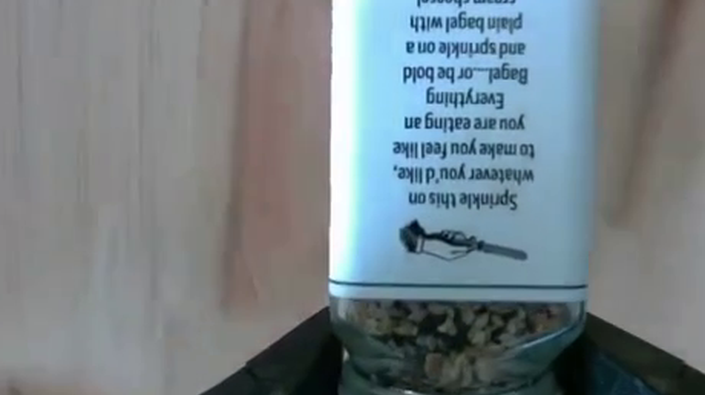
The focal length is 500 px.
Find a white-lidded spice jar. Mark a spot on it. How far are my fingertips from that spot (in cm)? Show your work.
Where the fingertips would meet: pixel (441, 323), depth ≈ 11.0 cm
White-lidded spice jar: pixel (465, 34), depth ≈ 7.3 cm
Ahead = object depth - fingertip depth = 7.3 - 11.0 = -3.7 cm
Right of the fingertips ≈ 0.0 cm
Down from the fingertips ≈ -4.9 cm
Straight-line distance = √(ahead² + right² + down²) = √((-3.7)² + 0.0² + (-4.9)²) = 6.1 cm
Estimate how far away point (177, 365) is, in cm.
13.6
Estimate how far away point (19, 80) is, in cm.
11.3
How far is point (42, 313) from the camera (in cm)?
12.5
